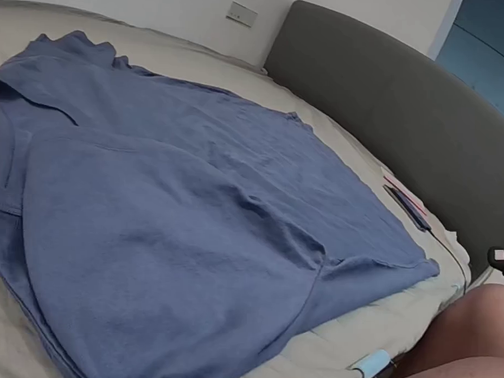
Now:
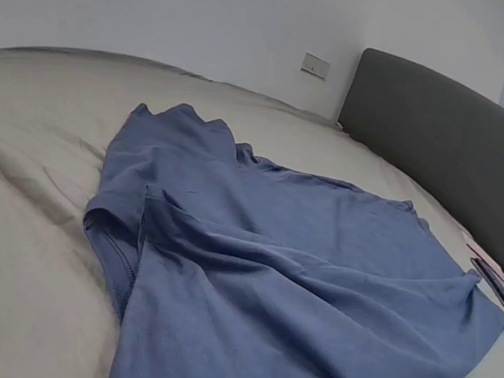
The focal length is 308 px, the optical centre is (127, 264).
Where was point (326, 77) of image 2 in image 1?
[252, 25]
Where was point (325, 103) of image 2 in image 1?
[251, 50]
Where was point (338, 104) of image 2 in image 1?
[264, 51]
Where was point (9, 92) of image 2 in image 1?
out of view
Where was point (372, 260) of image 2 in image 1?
[239, 153]
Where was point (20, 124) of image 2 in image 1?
out of view
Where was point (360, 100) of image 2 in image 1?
[286, 47]
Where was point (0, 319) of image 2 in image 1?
out of view
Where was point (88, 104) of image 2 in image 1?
out of view
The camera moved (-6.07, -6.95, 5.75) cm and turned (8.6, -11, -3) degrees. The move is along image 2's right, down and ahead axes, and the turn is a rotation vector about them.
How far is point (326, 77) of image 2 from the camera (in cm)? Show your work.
Same point in image 1: (252, 25)
Lens distortion: too large to triangulate
Estimated depth: about 117.5 cm
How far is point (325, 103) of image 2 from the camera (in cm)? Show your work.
Same point in image 1: (251, 50)
Lens distortion: too large to triangulate
Estimated depth: about 127.9 cm
